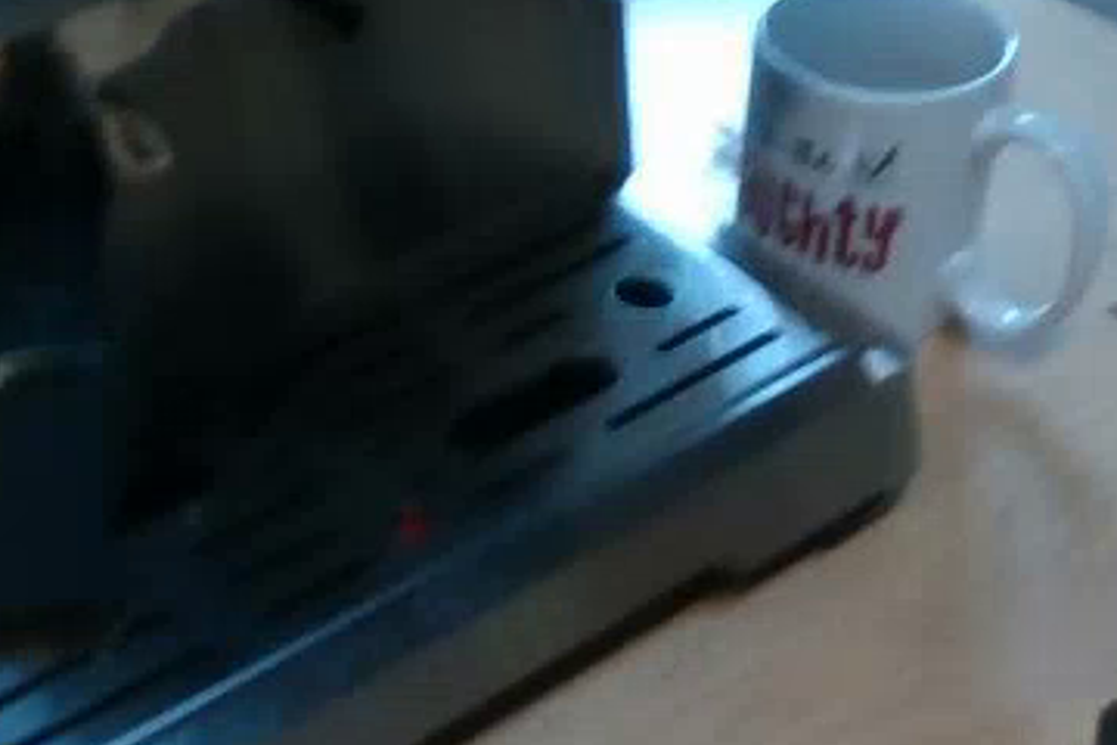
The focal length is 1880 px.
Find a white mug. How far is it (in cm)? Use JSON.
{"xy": [882, 119], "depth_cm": 55.9}
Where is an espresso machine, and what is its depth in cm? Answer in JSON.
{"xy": [103, 352], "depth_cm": 30.1}
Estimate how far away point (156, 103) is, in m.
0.467
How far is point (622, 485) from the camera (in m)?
0.485
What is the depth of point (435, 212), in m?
0.556
